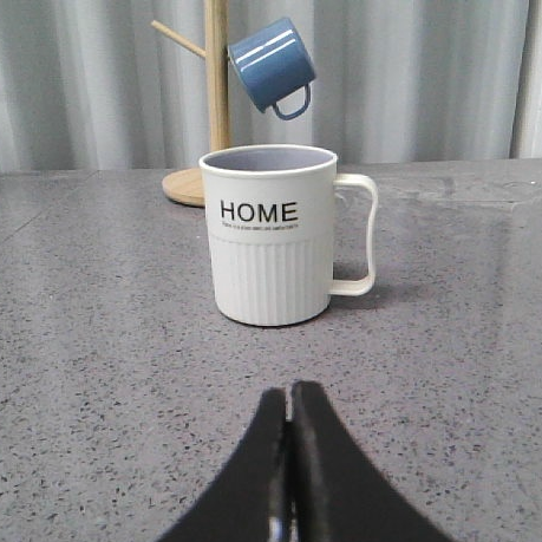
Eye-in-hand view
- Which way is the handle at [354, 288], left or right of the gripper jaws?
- Right, as far as I can tell.
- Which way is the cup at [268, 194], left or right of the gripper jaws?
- Left, as far as I can tell.
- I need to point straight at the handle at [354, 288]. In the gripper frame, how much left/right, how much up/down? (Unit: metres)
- It's 0.041 m right and 0.071 m down.
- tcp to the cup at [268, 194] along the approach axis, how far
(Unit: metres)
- About 0.216 m along the axis.
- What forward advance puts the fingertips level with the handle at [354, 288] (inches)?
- 9.7 in in the pointing direction.
